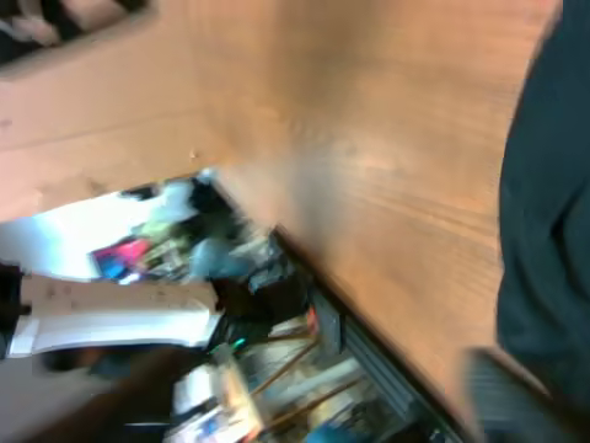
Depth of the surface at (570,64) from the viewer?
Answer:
175 mm
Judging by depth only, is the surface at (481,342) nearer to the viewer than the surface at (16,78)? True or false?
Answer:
true
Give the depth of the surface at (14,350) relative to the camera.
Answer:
378 mm
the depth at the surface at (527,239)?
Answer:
214 mm
